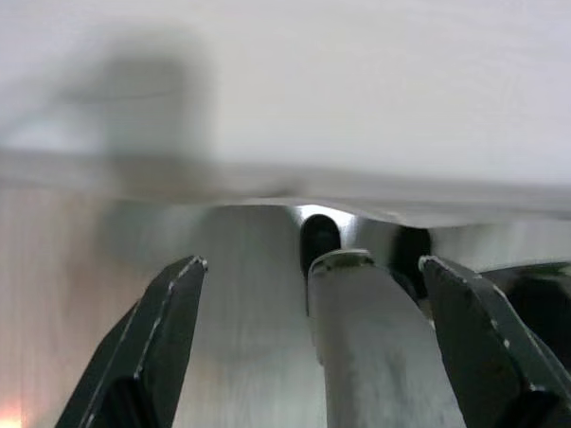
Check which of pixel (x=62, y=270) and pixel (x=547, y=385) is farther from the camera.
From the camera's viewpoint, the farther of pixel (x=62, y=270) and pixel (x=547, y=385) is pixel (x=62, y=270).
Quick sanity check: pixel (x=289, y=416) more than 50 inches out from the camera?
Nope.
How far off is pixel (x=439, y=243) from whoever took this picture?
From the lens, pixel (x=439, y=243) is about 26.1 inches away.
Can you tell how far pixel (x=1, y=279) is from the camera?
The camera is separated from pixel (x=1, y=279) by 24.4 inches.
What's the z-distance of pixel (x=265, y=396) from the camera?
Relative to the camera, pixel (x=265, y=396) sits at a depth of 25.7 inches.
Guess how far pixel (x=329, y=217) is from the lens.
From the viewpoint of this photo, pixel (x=329, y=217) is 25.8 inches away.
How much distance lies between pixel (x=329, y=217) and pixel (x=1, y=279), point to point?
The direct distance between pixel (x=329, y=217) and pixel (x=1, y=279) works out to 21.3 inches.
